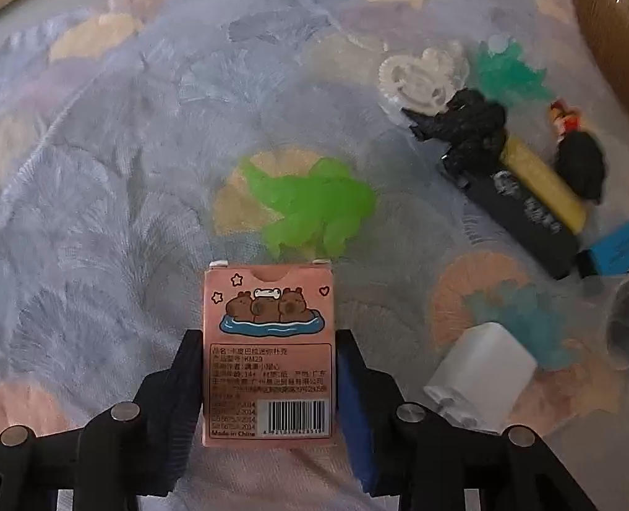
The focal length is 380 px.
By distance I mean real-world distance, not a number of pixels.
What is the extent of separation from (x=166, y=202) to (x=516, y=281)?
0.149 metres

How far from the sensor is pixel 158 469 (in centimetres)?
6.4

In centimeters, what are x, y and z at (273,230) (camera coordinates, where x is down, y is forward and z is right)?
(-0.9, 13.2, -1.4)

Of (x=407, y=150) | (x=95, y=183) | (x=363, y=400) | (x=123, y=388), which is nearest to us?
(x=363, y=400)

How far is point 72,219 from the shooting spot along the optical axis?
0.126 metres

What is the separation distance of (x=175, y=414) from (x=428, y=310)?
0.099 m

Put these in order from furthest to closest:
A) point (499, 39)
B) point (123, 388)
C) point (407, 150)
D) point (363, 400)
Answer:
point (499, 39) → point (407, 150) → point (123, 388) → point (363, 400)

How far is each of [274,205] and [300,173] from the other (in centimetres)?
2.9

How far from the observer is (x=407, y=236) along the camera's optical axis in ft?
0.485

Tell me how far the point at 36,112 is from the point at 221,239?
0.118 meters

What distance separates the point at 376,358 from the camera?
13.1cm

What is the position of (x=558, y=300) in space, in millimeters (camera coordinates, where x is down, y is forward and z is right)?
(22, 151, 115)

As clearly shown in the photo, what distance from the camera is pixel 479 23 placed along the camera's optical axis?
0.211 metres

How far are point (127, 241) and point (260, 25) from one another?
0.438 feet

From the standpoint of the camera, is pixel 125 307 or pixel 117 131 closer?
pixel 125 307

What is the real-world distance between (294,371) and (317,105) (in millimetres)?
115

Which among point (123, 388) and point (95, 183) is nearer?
point (123, 388)

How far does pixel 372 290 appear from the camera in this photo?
0.455 feet

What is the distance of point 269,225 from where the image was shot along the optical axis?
132mm

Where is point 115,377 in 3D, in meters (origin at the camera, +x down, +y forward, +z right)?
(0.043, 0.113, -0.067)

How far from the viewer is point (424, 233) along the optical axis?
0.150 metres

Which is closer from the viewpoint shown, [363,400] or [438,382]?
[363,400]

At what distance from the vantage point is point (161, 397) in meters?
0.082
